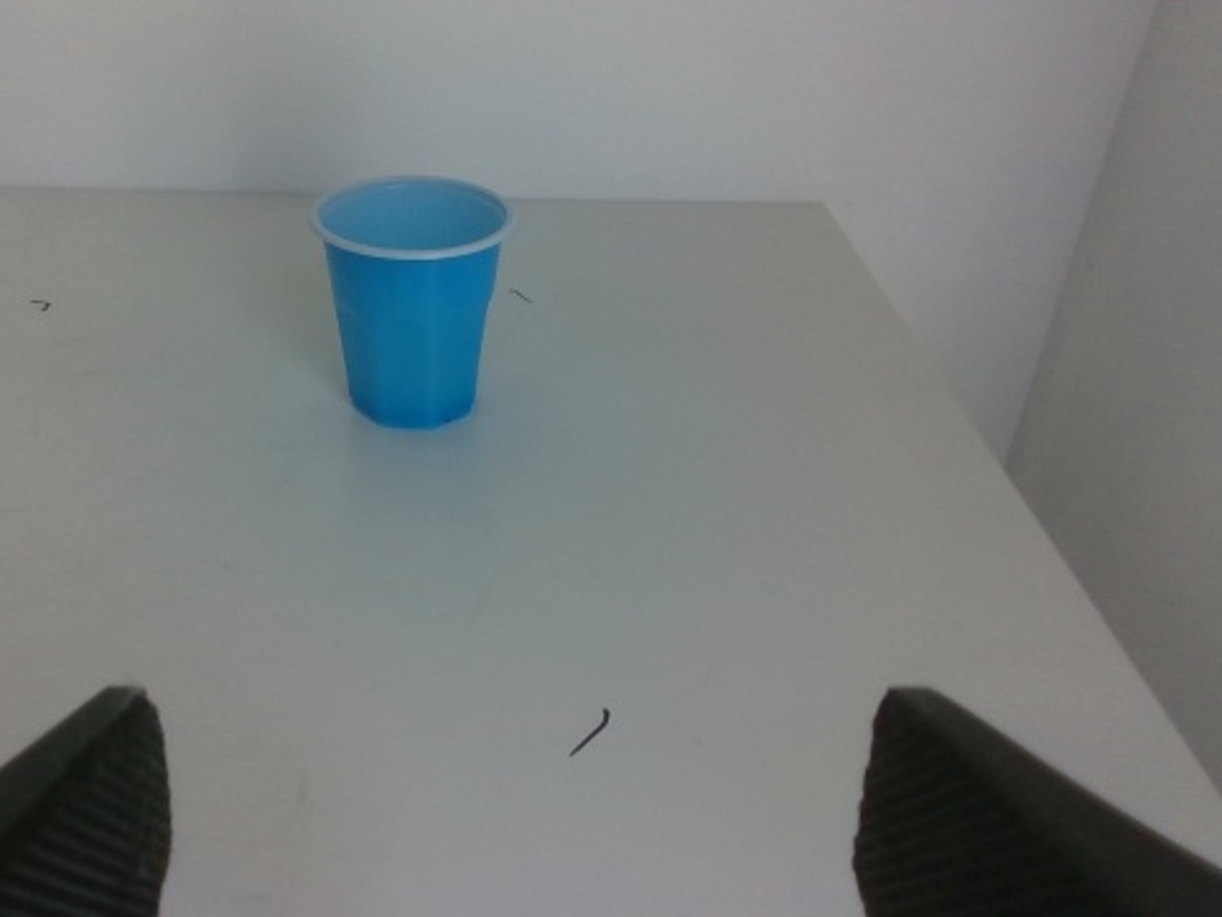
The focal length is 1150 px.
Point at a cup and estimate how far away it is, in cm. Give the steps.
Position in the image: (413, 230)
Edges: (413, 177), (413, 426)
Size in pixels = 426 - 177 = 249 px
Physical size ≈ 9.4 cm
Depth = focal length · physical size / size in pixels = 1150 · 9.4 / 249 = 43.4 cm
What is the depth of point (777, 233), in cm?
61.2
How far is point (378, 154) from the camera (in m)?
0.62
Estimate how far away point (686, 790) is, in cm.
30.4
